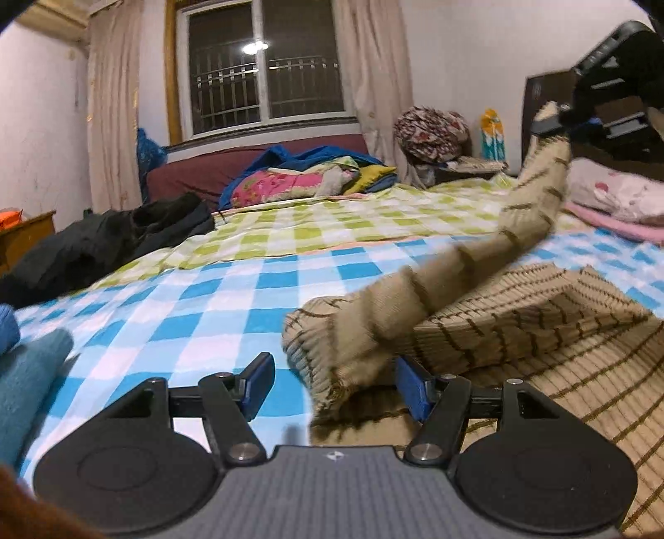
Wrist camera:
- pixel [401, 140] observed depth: 187 centimetres
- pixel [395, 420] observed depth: 16 centimetres
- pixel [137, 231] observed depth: 70 centimetres
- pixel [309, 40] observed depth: 190 centimetres
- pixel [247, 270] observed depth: 46 centimetres
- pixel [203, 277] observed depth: 45 centimetres
